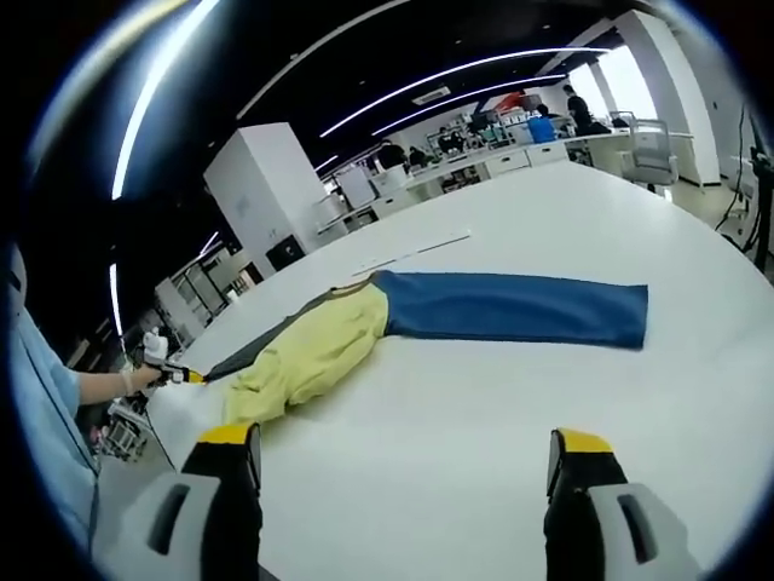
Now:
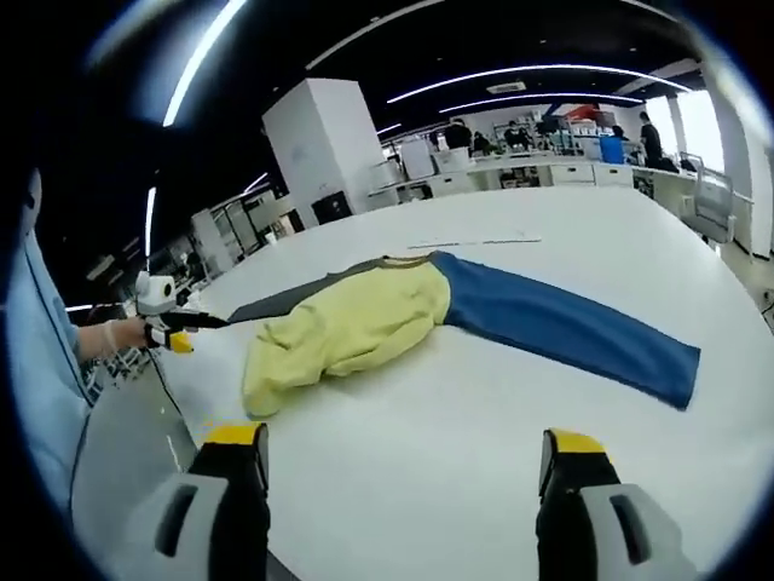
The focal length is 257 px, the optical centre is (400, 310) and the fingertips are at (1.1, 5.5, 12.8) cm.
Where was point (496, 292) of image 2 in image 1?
[432, 294]
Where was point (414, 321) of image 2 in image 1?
[357, 340]
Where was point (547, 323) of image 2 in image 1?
[482, 309]
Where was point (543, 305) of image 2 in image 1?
[479, 294]
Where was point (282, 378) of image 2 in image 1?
[253, 414]
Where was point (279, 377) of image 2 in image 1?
[251, 414]
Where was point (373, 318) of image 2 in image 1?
[322, 347]
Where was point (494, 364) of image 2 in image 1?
[437, 360]
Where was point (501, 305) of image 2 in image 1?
[438, 305]
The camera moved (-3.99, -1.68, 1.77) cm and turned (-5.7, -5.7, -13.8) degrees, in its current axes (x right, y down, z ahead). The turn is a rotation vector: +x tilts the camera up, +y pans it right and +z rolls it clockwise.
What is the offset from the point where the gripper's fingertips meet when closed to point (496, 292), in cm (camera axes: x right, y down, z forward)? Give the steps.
Same point in image 1: (432, 294)
Lens distortion: too large to triangulate
Depth ≈ 30.9 cm
Right of the camera ≈ 12.1 cm
Down from the camera ≈ -2.4 cm
Offset = (right, down, depth) − fingertips = (12.1, -2.4, 30.9) − (1.1, 5.5, 12.8) = (11.0, -7.9, 18.1) cm
If I closed now, would that point be between the fingertips? no
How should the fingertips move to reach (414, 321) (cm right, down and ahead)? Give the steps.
Same point in image 1: (357, 340)
Lens distortion: small
Corrected for the turn = (357, 340) rotated by (5.7, 5.7, 13.8) degrees = (380, 306)
Shift in x = 380 − 414 = -34 px
Pixels from centre = 380 − 400 = -20 px
Depth = (focal length × move right − pixels from centre × move ahead) ÷ shift = (257 × (-3.99) − (-20) × 1.77) ÷ (-34) = (-1025.43 − (-35.4)) ÷ (-34) = -990.03 ÷ (-34) = 29.1 cm
Right of the camera = (x − centre x) × depth ÷ focal length = (414 − 400) × 29.1 ÷ 257 = 1.6 cm
Down from the camera = (y − centre y) × depth ÷ focal length = (321 − 310) × 29.1 ÷ 257 = 1.2 cm
Offset = (right, down, depth) − fingertips = (1.6, 1.2, 29.1) − (1.1, 5.5, 12.8) = (0.5, -4.3, 16.3) cm
If I closed now, would that point be between the fingertips? no
